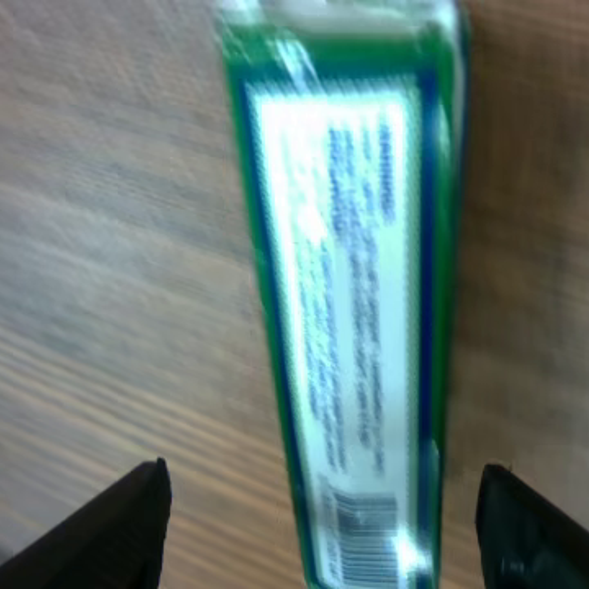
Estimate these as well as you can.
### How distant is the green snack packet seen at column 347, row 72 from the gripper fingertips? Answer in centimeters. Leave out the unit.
7.0

